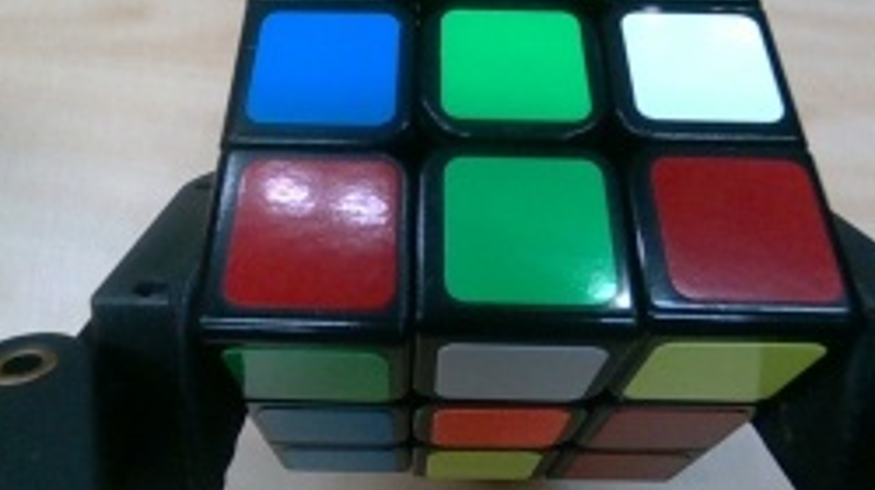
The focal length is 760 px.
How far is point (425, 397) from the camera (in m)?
0.070
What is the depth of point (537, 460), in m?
0.089
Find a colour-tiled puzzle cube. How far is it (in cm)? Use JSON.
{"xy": [526, 281], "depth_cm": 5.8}
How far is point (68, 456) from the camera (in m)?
0.052
